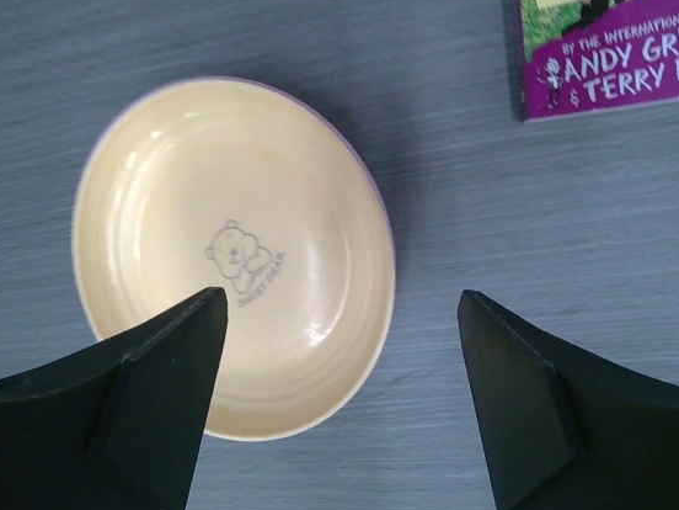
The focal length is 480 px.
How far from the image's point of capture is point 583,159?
251mm

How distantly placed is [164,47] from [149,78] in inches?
0.82

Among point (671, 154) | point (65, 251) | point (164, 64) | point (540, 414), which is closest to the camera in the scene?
point (540, 414)

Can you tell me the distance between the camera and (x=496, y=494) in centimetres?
11.3

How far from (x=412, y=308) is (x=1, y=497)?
245mm

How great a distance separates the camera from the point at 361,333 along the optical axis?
0.270 m

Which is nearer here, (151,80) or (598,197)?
(598,197)

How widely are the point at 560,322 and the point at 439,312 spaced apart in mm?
68

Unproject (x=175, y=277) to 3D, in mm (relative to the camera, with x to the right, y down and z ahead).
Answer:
(-103, 14, 304)

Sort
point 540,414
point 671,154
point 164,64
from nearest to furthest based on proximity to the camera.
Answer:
1. point 540,414
2. point 671,154
3. point 164,64

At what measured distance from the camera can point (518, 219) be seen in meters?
0.265

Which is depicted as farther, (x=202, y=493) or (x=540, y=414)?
(x=202, y=493)

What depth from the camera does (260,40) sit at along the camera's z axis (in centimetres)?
27.5

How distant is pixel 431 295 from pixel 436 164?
3.00 inches

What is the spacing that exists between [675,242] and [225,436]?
268 millimetres

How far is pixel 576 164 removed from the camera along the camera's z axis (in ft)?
0.828

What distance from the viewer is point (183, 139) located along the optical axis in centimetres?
27.7

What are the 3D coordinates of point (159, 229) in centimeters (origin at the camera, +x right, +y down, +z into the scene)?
(-11.1, -1.6, 29.8)

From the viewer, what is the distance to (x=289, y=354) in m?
0.295

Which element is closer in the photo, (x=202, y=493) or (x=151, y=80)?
(x=151, y=80)

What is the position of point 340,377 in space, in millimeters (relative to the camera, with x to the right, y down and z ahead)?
(0, 67, 268)

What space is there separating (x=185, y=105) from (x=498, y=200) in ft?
0.594

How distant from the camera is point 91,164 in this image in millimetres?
277
